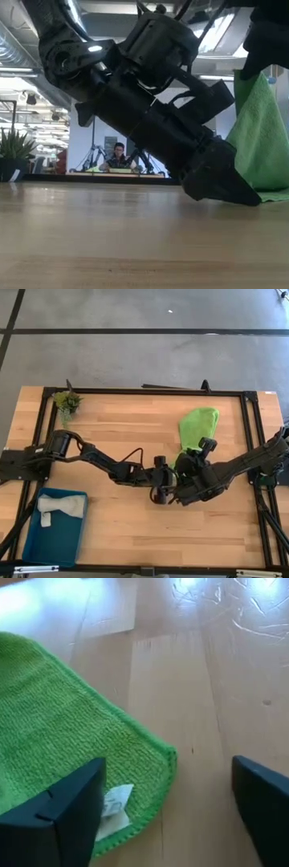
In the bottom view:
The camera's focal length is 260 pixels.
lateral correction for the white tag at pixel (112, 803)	Left.
